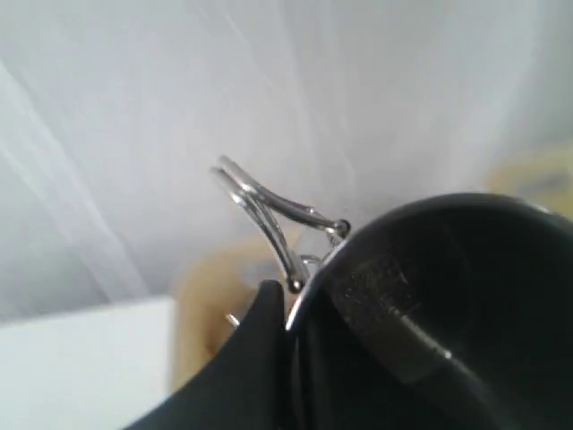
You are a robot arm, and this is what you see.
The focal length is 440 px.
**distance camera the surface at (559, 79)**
48.9 centimeters or so.

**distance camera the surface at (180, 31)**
42.1 centimeters or so.

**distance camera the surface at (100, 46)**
42.2 centimeters or so.

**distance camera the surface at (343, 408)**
6.4 centimeters or so.

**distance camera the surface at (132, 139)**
48.7 centimeters or so.

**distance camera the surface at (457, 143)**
52.5 centimeters or so.

